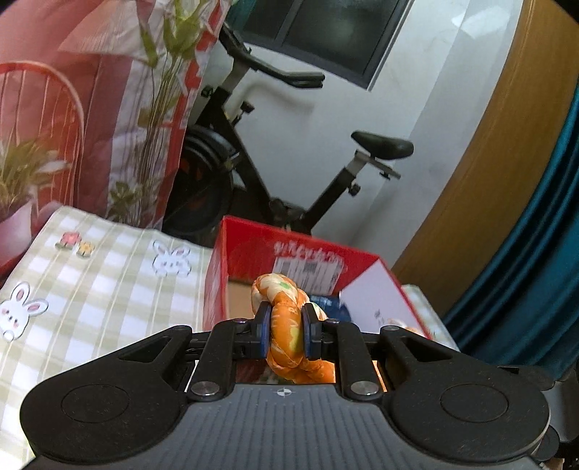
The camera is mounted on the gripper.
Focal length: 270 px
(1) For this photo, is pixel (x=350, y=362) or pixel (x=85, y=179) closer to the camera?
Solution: Pixel (x=350, y=362).
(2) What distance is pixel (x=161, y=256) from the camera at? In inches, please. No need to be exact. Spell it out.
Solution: Eighteen inches.
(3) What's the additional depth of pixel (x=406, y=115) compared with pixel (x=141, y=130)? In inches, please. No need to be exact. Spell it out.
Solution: Nineteen inches.
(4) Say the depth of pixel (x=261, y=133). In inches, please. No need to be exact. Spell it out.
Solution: Forty-eight inches.
